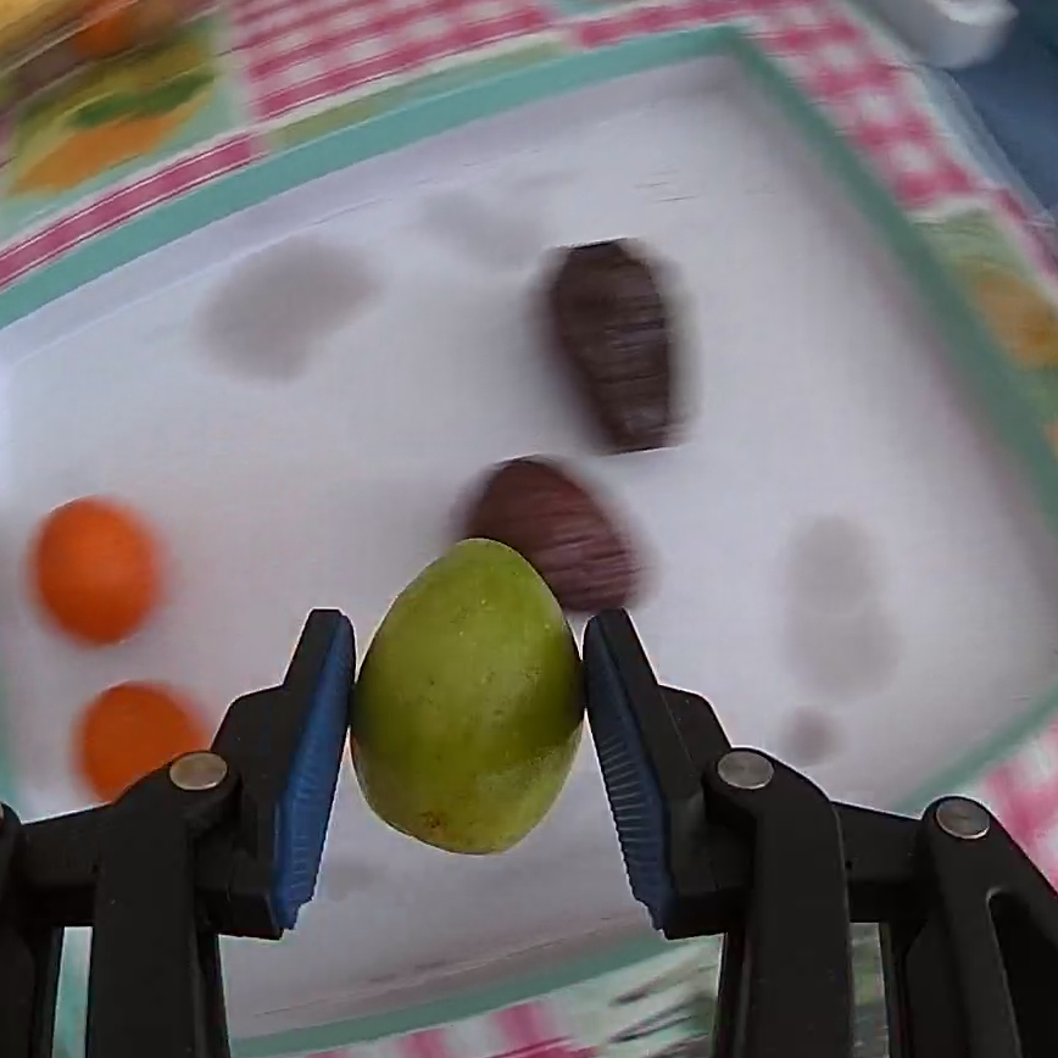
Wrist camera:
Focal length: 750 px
If we cropped this photo down to only its left half, would the part of the tray at (x=305, y=352) still be in it?

yes

In normalised coordinates running from -1 at the left edge to +1 at the right edge, is the tray at (x=305, y=352)'s horizontal coordinate positive or negative?

negative

